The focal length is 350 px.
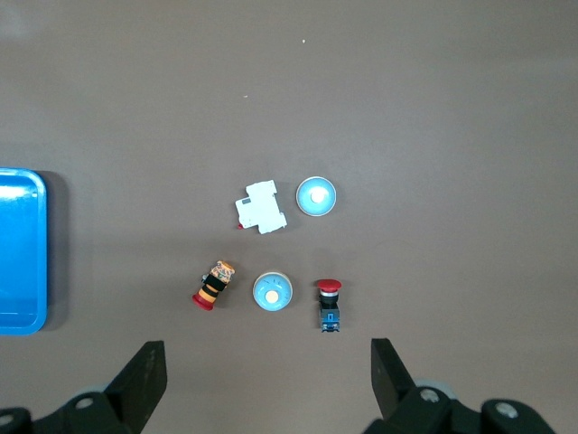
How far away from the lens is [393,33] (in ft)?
1.831

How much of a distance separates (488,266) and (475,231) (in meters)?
0.064

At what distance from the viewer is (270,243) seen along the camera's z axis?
578mm

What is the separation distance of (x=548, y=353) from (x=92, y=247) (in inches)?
31.19

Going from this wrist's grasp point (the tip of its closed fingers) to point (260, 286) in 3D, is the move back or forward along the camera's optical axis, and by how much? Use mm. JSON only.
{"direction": "forward", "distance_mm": 387}

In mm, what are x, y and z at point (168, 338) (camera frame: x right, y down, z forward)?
(-206, 202, 585)

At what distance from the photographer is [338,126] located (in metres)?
0.567

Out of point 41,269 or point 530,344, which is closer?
point 41,269

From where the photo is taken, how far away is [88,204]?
569 millimetres

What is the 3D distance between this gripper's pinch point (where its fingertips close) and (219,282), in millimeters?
403

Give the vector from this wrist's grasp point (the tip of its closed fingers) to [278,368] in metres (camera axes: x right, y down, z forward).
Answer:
(-0.010, 0.195, 0.427)

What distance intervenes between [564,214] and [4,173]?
35.35 inches

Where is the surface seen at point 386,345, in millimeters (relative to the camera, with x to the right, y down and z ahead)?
(38, 51, 139)

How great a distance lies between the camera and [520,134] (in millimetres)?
570

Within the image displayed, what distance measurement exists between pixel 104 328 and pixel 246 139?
0.395m

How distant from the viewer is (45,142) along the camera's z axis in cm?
56.2

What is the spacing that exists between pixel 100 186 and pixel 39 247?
13.0cm

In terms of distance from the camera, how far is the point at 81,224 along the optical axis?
1.873 ft

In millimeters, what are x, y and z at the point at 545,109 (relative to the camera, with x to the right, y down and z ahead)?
(417, -178, 568)

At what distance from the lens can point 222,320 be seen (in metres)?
0.585

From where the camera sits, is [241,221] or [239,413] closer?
[241,221]

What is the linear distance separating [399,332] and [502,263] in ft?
0.683

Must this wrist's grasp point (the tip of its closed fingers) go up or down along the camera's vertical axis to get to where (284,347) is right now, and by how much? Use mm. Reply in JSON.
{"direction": "down", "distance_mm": 158}

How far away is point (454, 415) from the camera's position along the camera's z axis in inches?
3.91

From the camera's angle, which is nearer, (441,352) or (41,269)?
(41,269)
